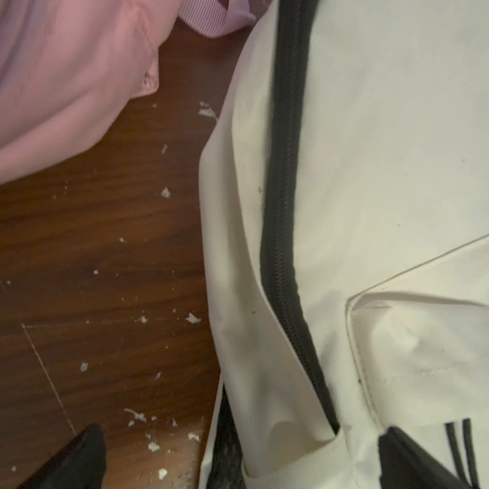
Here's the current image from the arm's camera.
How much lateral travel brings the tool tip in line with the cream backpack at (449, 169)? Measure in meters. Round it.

right by 0.11

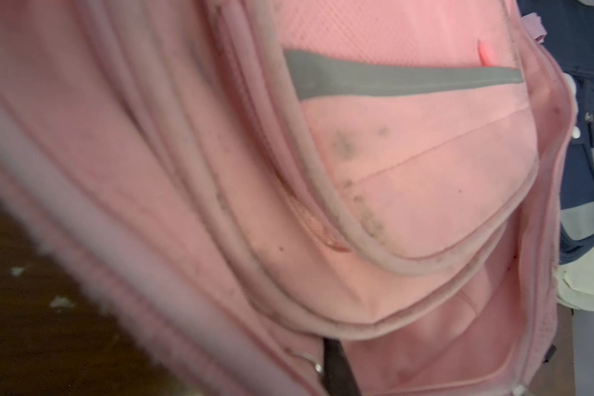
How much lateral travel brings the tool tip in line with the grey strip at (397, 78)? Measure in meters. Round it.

right by 0.03

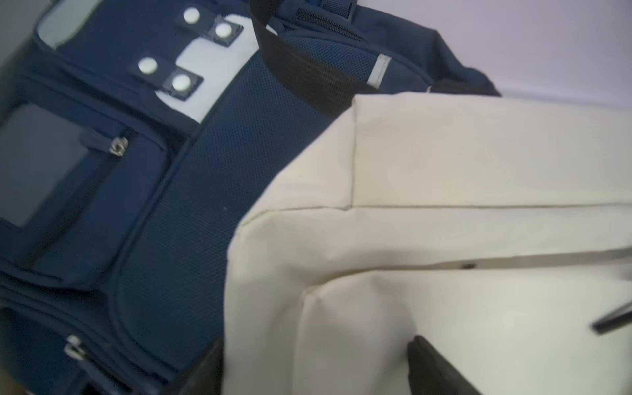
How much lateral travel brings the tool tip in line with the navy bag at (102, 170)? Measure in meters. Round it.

left by 0.13

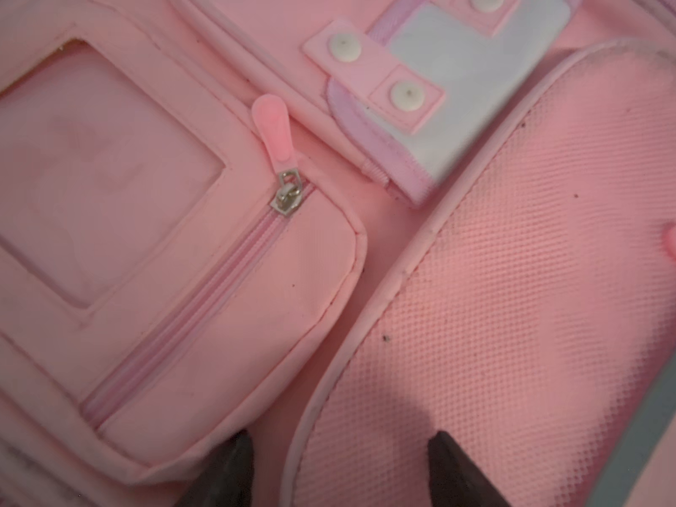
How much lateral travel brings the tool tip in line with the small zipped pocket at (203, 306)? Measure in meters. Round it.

left by 0.04

